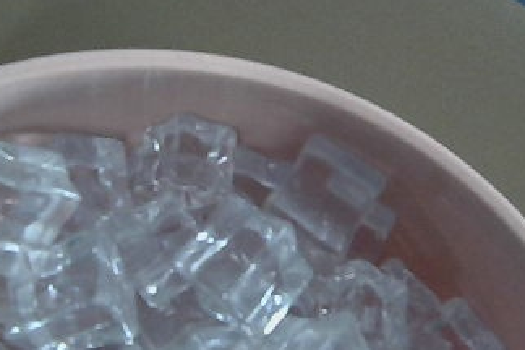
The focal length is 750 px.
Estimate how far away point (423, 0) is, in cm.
24.5
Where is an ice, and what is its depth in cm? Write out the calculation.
Pixel: (185, 154)
Opposite edges: (135, 152), (233, 166)
Span in the image = sqrt((233 - 135)^2 + (166 - 152)^2) = 99 px
Physical span: about 2.5 cm
Distance from the camera = focal length * physical span / span in the image = 750 * 2.5 / 99 = 18.9 cm
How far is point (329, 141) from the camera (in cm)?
17.6
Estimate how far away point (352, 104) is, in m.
0.144
